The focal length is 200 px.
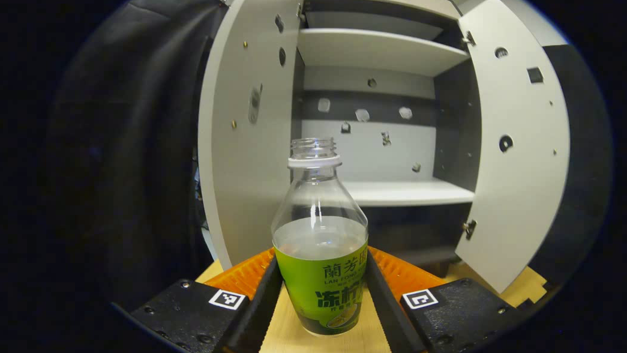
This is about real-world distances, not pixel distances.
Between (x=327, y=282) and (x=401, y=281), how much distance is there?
43 mm

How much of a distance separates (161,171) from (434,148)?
3.090 feet

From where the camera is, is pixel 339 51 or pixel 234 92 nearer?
pixel 234 92

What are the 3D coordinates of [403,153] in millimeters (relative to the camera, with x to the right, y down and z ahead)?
(303, -83, 592)

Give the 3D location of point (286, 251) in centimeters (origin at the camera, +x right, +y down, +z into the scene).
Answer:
(-1.6, 5.0, 10.4)

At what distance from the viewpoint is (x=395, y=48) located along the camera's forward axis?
0.371 meters

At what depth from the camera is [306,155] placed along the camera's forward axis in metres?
0.112

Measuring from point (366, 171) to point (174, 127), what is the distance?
67.8 centimetres

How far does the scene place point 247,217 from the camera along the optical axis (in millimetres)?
201

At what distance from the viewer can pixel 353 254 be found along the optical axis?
100mm

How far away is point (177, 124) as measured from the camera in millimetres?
521

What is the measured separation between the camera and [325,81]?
0.553 meters

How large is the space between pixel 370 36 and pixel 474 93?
0.313 m

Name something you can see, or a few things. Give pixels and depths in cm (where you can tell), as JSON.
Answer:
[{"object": "white cabinet", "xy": [378, 126], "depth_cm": 57.5}, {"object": "clear uncapped bottle", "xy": [321, 246]}]

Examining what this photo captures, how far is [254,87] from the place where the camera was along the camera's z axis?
0.184m

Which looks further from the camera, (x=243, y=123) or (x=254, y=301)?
(x=243, y=123)

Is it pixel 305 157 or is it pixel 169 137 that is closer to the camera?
pixel 305 157

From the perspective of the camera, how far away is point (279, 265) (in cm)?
11.5
